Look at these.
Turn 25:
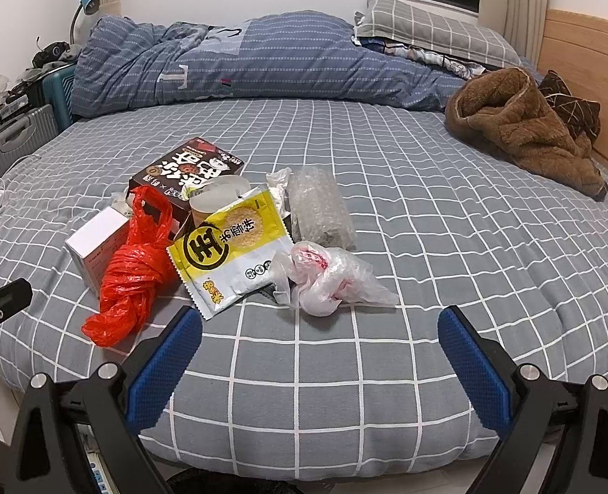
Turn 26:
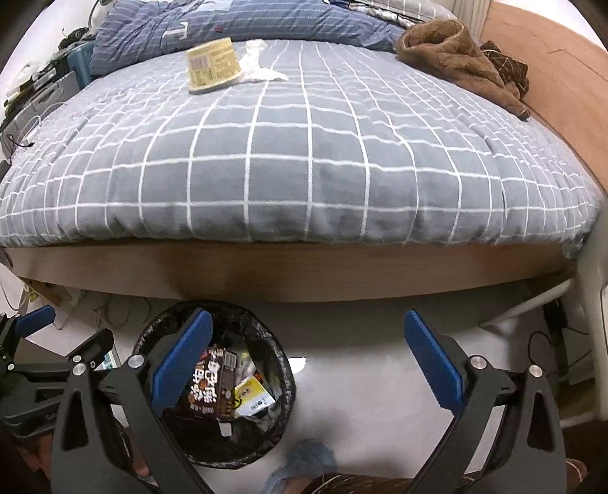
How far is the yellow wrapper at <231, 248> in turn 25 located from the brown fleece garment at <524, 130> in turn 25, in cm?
67.2 cm.
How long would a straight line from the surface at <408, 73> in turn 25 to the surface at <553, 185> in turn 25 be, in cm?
59.3 cm.
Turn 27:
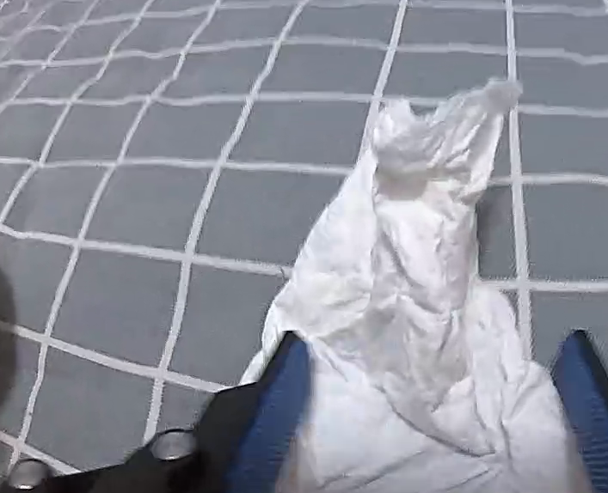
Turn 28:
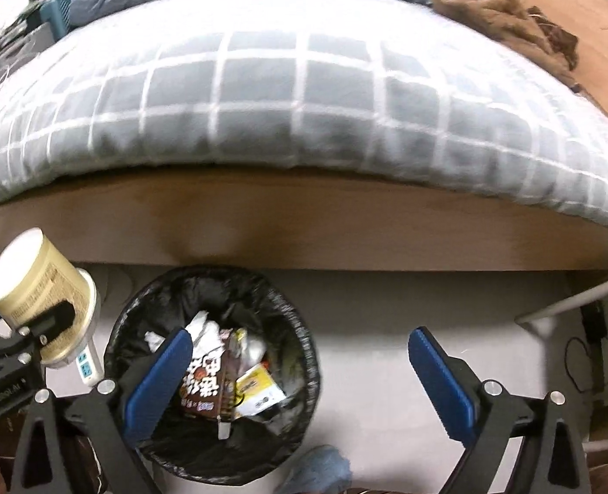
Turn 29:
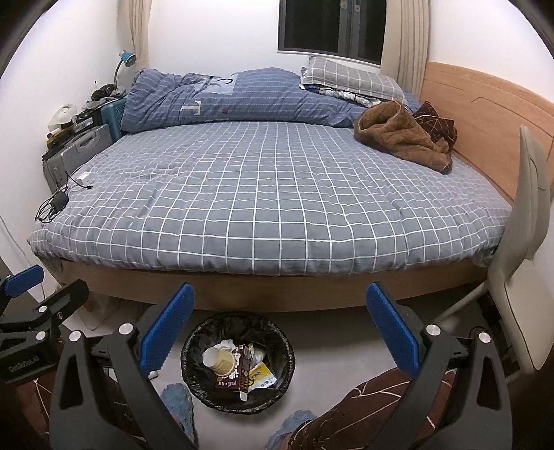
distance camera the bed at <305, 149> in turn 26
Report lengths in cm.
18.2 cm.
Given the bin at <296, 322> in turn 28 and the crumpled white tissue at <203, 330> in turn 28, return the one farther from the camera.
The crumpled white tissue.
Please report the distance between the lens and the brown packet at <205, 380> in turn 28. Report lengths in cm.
36.9 cm.
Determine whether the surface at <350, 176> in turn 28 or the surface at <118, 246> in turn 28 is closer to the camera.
The surface at <350, 176> in turn 28.
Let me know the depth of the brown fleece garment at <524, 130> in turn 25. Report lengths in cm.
49.0 cm.
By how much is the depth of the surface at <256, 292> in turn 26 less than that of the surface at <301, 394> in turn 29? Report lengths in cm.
20.7 cm.
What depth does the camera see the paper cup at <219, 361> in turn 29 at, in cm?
48.6 cm.
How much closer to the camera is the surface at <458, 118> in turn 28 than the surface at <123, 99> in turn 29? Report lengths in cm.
76.5 cm.
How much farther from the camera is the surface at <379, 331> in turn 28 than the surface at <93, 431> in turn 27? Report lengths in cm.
41.3 cm.
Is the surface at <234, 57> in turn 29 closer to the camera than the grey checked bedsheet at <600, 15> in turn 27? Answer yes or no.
No.
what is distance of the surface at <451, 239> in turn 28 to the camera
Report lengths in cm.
28.1 cm.
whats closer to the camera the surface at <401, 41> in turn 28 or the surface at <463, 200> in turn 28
The surface at <401, 41> in turn 28.
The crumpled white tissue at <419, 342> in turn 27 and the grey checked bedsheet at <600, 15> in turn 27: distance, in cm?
19.6 cm.
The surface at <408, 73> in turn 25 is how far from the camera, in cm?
78.9 cm.
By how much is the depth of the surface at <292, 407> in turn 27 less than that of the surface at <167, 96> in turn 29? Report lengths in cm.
85.6 cm.
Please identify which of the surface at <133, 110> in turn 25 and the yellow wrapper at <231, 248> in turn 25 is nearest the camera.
The yellow wrapper at <231, 248> in turn 25.
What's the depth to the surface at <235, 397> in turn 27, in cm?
9.2 cm.
